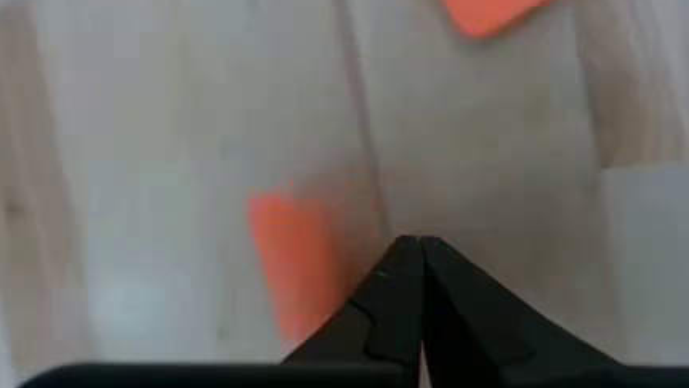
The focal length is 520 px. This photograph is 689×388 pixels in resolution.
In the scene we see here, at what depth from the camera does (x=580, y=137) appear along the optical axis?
9.5cm

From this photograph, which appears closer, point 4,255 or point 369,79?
point 369,79

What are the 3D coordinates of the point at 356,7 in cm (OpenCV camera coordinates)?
(0.3, -4.0, 11.0)

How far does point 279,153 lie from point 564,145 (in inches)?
2.46

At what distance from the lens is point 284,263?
4.93 inches

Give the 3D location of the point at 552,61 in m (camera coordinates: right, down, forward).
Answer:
(0.039, -0.025, 0.096)

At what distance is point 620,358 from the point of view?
3.85 inches

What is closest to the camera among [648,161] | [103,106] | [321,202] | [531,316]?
[531,316]

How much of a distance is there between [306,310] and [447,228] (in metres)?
0.040

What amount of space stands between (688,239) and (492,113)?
0.137 feet

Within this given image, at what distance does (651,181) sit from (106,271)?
13.7 centimetres

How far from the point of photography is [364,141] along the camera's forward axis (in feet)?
0.371

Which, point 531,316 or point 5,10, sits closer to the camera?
point 531,316

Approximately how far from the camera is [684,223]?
0.296 ft

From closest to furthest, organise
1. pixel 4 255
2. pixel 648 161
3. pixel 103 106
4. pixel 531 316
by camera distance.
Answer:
pixel 531 316
pixel 648 161
pixel 103 106
pixel 4 255

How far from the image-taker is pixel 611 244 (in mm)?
96

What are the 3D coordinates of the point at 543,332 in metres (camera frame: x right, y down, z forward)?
(0.025, 0.017, 0.065)

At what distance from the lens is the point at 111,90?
140 mm

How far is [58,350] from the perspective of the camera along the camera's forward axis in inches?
6.37

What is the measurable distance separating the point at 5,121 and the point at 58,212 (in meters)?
0.033

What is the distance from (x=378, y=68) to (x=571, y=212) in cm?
4.9

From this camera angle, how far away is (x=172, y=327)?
142 millimetres

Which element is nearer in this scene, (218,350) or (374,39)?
(374,39)
